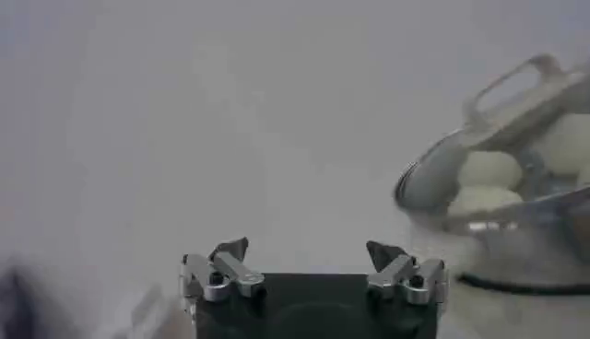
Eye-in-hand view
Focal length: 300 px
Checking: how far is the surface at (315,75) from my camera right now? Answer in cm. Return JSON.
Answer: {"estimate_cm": 58.3}
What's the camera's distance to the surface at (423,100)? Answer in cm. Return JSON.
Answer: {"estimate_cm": 58.0}
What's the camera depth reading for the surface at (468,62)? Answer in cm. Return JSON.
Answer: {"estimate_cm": 58.6}
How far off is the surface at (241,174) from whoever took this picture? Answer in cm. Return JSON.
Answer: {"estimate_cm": 58.5}
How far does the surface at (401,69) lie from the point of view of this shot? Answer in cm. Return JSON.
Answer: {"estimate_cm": 58.3}
